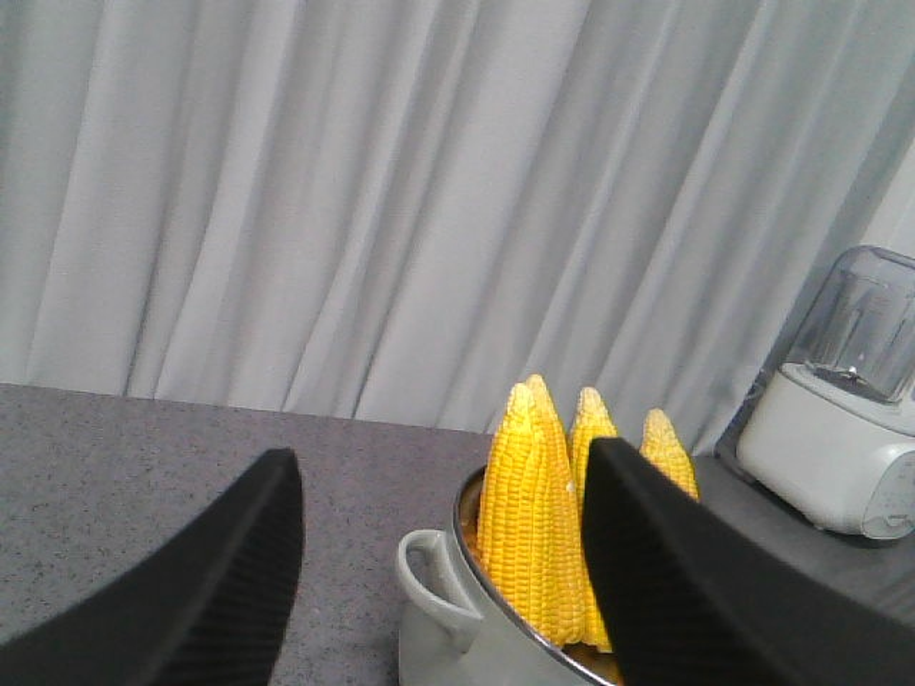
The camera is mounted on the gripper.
Up or down in image to aim the jaws at the pot at (465, 636)	Down.
forward distance from the fingertips along the tool axis to the pot at (465, 636)	19cm.
remaining stroke from fingertips to the corn at (662, 449)	34cm.
the corn at (662, 449) side-to-side offset from the gripper axis	Right by 17cm.
the pot at (465, 636) left or right of hand	Right.
